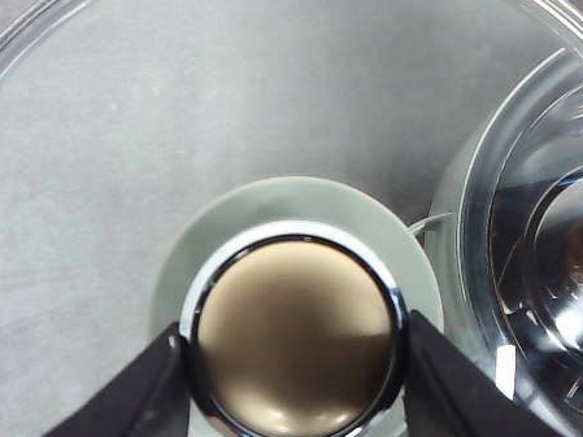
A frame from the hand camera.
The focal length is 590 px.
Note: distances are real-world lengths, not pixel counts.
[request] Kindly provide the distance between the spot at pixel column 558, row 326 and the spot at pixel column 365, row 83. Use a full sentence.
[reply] From the spot at pixel column 558, row 326 to the spot at pixel column 365, row 83 it is 8.6 inches.
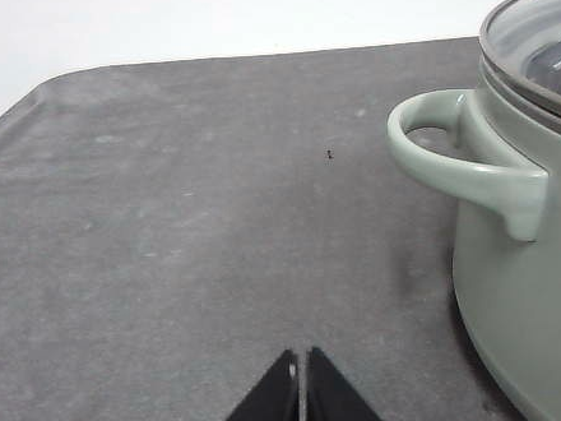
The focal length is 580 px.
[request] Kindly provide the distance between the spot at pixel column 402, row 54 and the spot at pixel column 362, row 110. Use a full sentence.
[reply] From the spot at pixel column 402, row 54 to the spot at pixel column 362, row 110 it is 7.0 inches.
